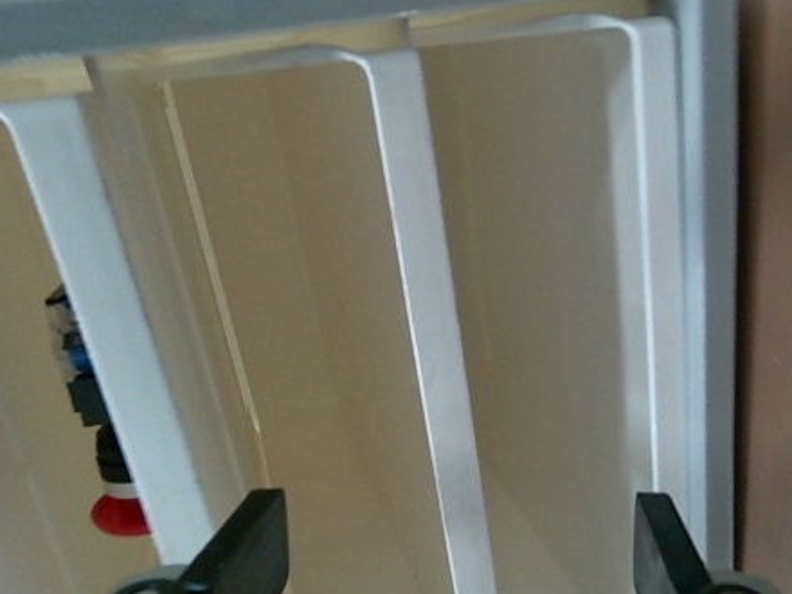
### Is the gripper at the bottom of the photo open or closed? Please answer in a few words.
It is open.

### How far is the spot at pixel column 432, row 375 from the tool's pointing line, up or down, in the wrist camera image? Answer in inches.
Offset is 1.5 inches up.

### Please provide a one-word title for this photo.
Compartments

### Which direction and how far sideways to align the fingertips with the spot at pixel column 432, row 375? Answer in inches.
That's 0.2 inches left.

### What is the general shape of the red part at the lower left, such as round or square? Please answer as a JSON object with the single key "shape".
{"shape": "round"}

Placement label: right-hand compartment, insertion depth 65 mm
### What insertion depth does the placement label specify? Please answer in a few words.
65 mm

